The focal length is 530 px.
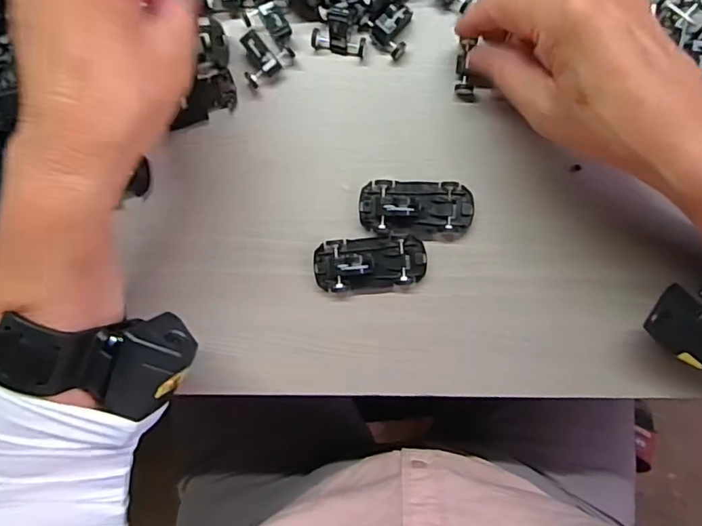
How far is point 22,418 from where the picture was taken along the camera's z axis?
0.266 m

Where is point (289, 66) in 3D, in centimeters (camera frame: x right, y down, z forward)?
(-3.6, -11.5, 31.5)

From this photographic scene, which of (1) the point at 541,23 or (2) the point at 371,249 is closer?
(1) the point at 541,23

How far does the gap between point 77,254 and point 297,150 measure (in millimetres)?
134

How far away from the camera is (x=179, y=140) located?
0.320 m

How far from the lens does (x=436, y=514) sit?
330 millimetres

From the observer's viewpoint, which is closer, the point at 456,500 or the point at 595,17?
the point at 595,17

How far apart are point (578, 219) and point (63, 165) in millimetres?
264

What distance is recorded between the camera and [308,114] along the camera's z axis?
1.039ft

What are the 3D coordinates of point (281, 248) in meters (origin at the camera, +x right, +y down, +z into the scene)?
(-0.042, -0.009, 0.324)

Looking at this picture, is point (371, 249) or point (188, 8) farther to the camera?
point (371, 249)

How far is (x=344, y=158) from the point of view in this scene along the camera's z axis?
317 mm

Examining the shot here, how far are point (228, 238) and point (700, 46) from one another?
287mm

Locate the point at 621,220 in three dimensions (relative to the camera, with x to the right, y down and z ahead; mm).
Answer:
(157, -25, 304)

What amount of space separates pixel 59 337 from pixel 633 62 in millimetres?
281

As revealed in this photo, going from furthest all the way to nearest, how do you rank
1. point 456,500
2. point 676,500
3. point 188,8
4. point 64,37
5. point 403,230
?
point 676,500, point 456,500, point 403,230, point 188,8, point 64,37

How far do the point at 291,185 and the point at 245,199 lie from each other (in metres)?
0.029

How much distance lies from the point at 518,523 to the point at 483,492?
3.6cm

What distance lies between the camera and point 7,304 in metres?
0.253

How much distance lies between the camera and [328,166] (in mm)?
319

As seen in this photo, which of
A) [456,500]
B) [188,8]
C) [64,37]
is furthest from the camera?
[456,500]

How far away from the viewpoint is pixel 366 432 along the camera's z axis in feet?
1.970

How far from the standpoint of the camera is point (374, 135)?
0.314 m
